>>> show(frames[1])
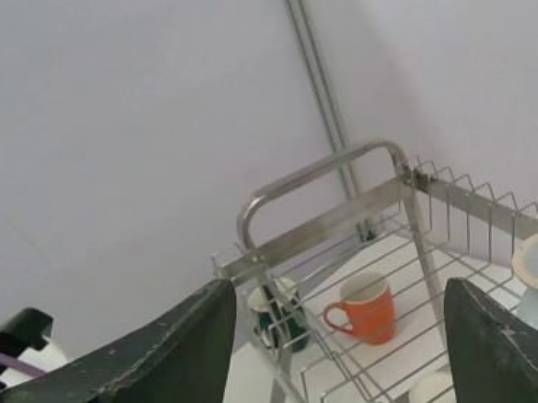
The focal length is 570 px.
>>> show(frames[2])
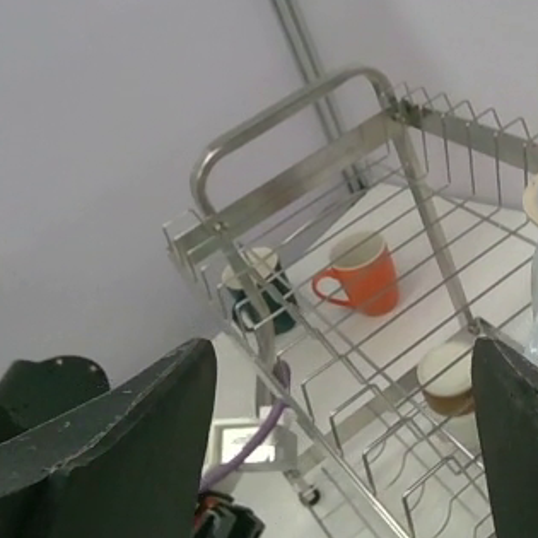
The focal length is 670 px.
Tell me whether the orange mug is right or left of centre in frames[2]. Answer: Right
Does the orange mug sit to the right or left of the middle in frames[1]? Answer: Right
